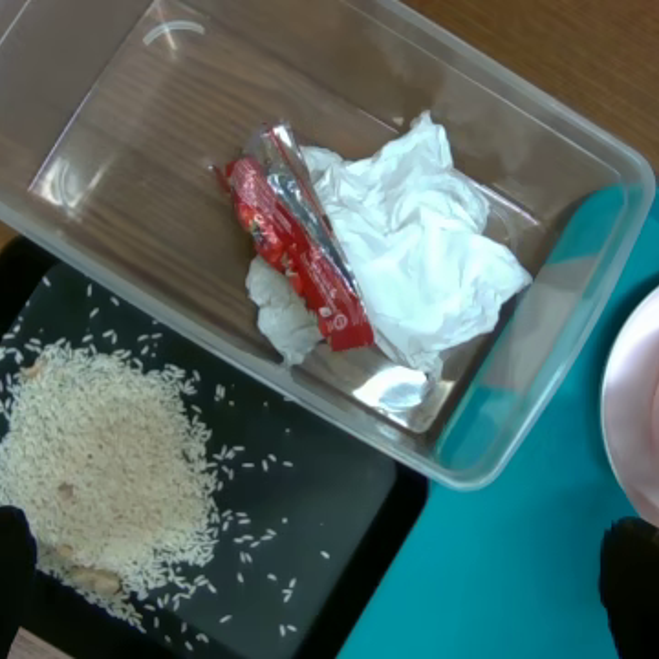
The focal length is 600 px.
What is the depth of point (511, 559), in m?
0.366
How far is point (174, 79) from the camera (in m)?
0.376
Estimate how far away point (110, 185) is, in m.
0.368
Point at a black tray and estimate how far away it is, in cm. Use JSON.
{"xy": [348, 496], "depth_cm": 36.2}
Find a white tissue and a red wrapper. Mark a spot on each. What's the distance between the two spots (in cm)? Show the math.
White tissue: pixel (438, 275), depth ≈ 34.8 cm
Red wrapper: pixel (284, 220), depth ≈ 32.4 cm
Difference in the image plane ≈ 9.3 cm
Depth difference = 34.8 − 32.4 = 2.4 cm
Distance = √(difference in the image plane² + depth difference²) = √(9.3² + 2.4²) = 9.6 cm
